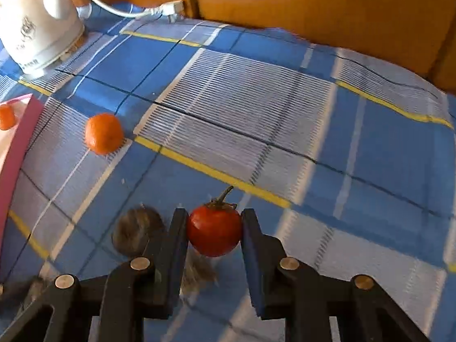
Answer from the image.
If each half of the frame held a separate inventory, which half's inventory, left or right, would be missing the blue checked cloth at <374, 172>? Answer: left
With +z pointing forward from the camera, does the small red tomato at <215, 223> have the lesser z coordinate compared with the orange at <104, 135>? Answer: yes
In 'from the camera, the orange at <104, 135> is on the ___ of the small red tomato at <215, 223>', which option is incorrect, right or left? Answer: right
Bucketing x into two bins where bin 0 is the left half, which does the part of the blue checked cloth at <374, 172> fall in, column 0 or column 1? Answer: column 1
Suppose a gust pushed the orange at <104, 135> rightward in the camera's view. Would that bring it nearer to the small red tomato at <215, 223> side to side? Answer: yes
